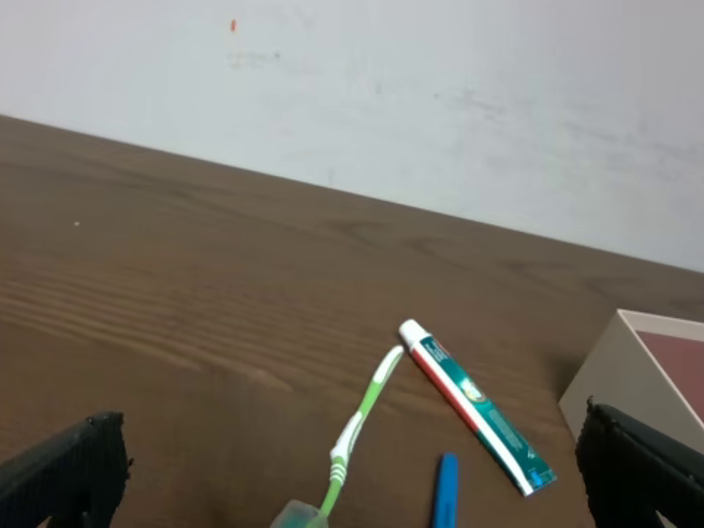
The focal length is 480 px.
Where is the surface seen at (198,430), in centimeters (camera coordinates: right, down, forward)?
(-9.1, 9.9, 27.9)

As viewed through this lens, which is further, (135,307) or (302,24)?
(302,24)

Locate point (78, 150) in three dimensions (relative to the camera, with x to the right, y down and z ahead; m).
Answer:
(-0.334, -0.139, 0.572)

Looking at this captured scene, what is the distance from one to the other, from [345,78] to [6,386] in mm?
448

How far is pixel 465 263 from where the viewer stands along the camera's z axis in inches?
20.61

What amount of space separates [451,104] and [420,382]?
0.349 meters

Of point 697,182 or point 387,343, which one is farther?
point 697,182

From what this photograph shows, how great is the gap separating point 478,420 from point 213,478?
16.9cm

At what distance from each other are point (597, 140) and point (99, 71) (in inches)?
23.96

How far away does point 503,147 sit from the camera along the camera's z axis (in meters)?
0.576

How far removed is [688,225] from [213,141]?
0.612 metres

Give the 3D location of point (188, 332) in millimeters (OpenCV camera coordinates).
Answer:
(-120, 50, 347)

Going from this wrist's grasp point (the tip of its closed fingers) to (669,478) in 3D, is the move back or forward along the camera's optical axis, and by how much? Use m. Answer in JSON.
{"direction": "back", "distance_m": 0.025}

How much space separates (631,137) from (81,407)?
0.605 meters

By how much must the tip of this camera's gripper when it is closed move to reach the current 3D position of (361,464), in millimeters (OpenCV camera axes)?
(8, 85, 187)

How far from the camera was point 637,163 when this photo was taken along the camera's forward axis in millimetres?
569

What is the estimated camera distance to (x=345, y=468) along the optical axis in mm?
271

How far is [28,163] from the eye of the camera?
51.8cm

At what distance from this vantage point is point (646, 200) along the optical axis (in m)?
0.590

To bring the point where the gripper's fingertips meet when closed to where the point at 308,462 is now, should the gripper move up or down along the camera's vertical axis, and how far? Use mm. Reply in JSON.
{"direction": "down", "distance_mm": 82}

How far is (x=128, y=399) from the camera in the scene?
0.942 ft

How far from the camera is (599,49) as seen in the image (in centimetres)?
51.4

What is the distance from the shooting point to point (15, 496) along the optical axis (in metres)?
0.064

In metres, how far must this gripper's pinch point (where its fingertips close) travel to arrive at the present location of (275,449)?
0.203

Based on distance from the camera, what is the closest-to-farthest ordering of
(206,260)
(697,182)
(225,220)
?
(206,260) → (225,220) → (697,182)

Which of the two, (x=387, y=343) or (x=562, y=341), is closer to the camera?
(x=387, y=343)

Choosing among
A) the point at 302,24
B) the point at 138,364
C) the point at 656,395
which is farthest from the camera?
the point at 302,24
